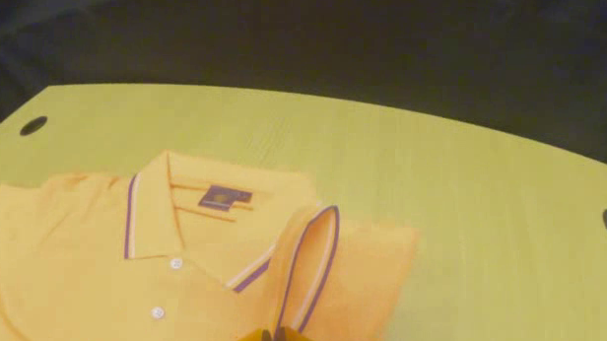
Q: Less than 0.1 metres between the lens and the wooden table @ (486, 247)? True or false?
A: false
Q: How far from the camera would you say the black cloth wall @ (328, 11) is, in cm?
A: about 34 centimetres
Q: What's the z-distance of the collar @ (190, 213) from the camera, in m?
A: about 0.25 metres
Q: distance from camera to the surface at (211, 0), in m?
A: about 0.35 metres
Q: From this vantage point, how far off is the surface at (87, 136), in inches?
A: about 14 inches
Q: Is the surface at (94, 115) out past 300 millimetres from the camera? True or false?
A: true
